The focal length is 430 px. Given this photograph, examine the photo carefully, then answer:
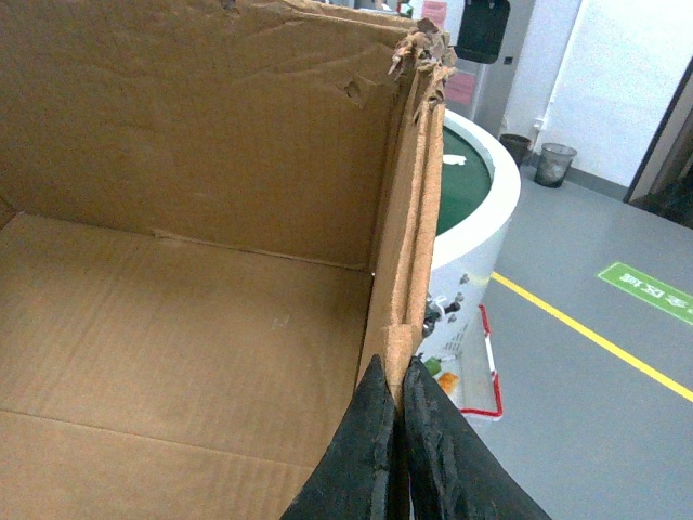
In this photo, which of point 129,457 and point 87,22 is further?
point 129,457

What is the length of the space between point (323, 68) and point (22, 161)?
0.233 meters

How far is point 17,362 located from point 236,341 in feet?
0.453

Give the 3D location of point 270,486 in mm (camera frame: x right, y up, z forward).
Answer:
(-47, -122, 245)

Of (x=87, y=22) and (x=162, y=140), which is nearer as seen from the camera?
(x=87, y=22)

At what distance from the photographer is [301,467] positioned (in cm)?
25.3

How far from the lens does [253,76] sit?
22.4 centimetres

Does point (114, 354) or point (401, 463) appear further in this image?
point (114, 354)

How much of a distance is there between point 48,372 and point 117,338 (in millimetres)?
43

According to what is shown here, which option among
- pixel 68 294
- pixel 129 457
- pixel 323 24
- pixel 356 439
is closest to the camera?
pixel 356 439

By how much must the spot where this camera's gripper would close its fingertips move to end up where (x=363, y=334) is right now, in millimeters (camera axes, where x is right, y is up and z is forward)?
(-3, -23, 210)

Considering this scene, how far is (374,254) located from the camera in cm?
32.0

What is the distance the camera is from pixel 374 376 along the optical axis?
0.087 m

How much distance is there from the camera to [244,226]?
12.78 inches

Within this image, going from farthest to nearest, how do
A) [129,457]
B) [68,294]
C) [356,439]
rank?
[68,294]
[129,457]
[356,439]

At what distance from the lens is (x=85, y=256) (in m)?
0.337

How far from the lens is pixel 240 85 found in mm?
229

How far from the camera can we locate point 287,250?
33.9 centimetres

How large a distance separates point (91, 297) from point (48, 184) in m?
0.089

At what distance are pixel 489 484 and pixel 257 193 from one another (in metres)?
0.258

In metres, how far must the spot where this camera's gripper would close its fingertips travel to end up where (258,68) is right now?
0.181

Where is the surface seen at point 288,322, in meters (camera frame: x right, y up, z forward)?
(-0.047, -0.038, 0.314)

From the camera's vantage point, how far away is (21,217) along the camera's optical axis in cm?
35.3

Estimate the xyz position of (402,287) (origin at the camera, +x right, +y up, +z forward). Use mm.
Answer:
(13, -5, 115)

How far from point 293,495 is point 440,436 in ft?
0.661

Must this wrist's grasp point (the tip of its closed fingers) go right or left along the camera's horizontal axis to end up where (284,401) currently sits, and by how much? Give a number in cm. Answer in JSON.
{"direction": "left", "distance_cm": 5.3}

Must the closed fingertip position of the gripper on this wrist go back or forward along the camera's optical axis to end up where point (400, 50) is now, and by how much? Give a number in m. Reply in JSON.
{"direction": "forward", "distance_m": 0.095}
